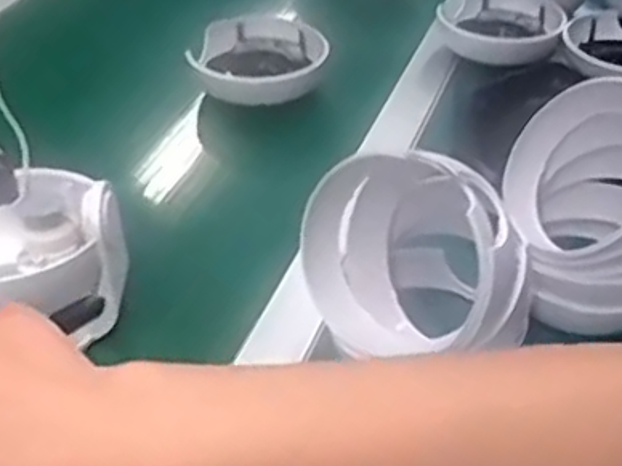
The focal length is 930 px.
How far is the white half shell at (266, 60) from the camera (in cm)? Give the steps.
Edge pixels: (184, 55), (329, 55)
Physical size: about 12.6 cm
Size in pixels = 329 - 184 = 145 px
Depth = focal length * physical size / size in pixels = 930 * 12.6 / 145 = 80.8 cm
